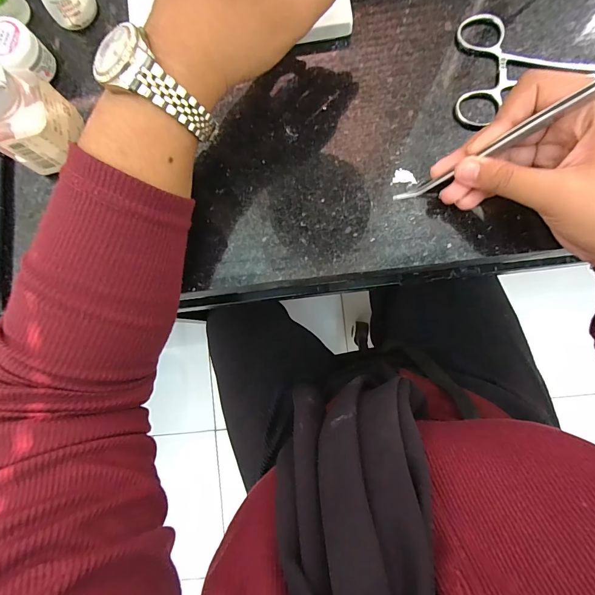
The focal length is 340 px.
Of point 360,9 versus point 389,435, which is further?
point 360,9

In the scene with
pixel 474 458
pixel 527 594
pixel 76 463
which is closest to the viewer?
pixel 527 594

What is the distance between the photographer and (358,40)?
0.247 meters

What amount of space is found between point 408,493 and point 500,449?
74mm

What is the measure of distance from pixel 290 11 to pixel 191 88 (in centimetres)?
6.1

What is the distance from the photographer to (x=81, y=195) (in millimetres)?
172

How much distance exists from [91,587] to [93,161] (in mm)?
187

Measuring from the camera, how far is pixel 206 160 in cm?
24.7

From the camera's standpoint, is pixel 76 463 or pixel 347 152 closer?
pixel 76 463

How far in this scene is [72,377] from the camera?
7.35 inches

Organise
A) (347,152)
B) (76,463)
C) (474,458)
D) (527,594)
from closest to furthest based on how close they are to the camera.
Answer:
(527,594) → (76,463) → (474,458) → (347,152)

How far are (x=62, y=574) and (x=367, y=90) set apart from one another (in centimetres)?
31.3

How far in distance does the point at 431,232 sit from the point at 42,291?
23.2 cm

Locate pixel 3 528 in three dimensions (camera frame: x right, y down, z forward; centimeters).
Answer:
(-12.9, 10.1, 14.7)

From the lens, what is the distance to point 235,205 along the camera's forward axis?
242mm

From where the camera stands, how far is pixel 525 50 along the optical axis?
0.785 feet

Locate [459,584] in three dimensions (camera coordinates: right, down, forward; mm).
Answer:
(69, 122, 142)

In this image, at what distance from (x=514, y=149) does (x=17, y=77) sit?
293 mm

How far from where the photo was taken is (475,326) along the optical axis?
448 millimetres

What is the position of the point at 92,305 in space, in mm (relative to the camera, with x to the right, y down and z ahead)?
(-107, 4, 179)

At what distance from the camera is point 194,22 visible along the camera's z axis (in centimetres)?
16.0

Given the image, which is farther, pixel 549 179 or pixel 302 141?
pixel 302 141

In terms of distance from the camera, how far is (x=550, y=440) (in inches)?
7.72
